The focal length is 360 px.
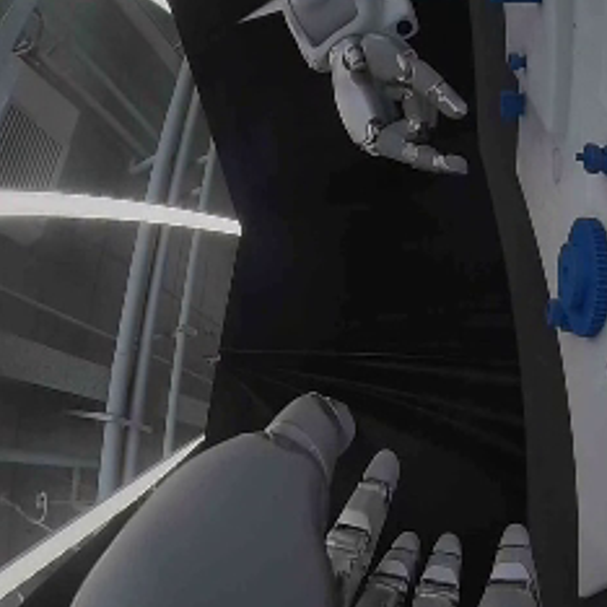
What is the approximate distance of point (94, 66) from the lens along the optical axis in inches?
97.34

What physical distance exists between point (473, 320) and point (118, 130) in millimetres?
2860

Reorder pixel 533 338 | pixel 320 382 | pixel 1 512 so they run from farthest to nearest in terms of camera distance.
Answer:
1. pixel 1 512
2. pixel 320 382
3. pixel 533 338

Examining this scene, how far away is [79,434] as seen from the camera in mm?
2053

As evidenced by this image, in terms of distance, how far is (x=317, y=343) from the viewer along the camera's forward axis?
50.67 inches

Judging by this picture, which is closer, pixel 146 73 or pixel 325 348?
pixel 325 348

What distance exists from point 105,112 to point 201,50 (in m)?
1.662

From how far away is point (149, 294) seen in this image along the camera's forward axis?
237.5cm

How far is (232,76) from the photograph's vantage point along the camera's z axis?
4.747ft

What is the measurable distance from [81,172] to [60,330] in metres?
1.039

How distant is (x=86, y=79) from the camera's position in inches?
95.40

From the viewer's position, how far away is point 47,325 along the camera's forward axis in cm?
193.2

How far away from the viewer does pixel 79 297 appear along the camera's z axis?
2.164 metres

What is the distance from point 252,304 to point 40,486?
73.72 inches

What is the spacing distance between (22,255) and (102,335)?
28.59 inches

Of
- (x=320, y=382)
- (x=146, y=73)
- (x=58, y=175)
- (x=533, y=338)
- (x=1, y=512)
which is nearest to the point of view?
(x=533, y=338)

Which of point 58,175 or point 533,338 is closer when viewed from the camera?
point 533,338

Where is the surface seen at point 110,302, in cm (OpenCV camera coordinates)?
(-140.0, -6.5, 237.2)

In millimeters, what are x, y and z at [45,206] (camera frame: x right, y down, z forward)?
(-1143, -425, 1360)

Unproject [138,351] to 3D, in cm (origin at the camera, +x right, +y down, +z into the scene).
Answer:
(-111.8, 22.5, 224.3)

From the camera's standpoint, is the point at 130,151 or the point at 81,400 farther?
the point at 130,151

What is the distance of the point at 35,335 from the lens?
72.66 inches

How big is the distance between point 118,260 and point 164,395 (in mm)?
907
